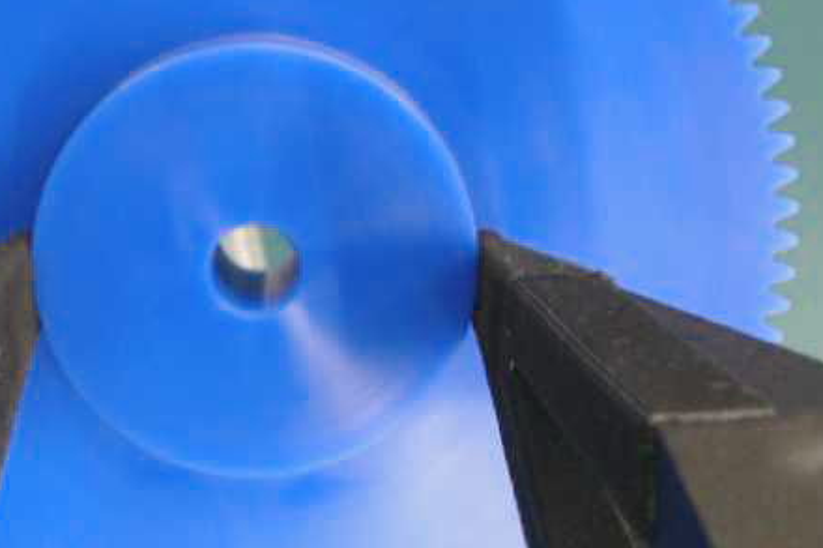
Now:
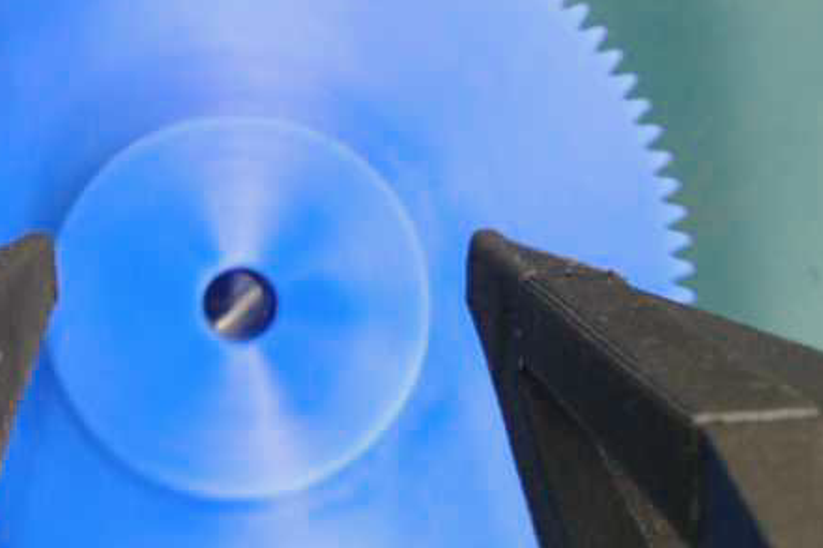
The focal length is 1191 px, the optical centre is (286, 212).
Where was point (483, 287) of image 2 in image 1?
on the gripper
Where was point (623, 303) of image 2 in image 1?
on the gripper
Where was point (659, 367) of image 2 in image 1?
on the gripper
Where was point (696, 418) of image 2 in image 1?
on the gripper
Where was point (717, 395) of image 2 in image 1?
on the gripper
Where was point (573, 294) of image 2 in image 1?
on the gripper
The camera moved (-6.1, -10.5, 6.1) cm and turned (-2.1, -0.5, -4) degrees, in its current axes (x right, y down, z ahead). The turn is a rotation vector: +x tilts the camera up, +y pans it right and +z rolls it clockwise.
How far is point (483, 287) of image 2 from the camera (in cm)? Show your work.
In image 1: it moves with the camera, so can't triangulate
Depth ≈ 15.1 cm
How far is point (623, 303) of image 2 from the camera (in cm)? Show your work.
In image 1: it moves with the camera, so can't triangulate
Depth ≈ 12.5 cm
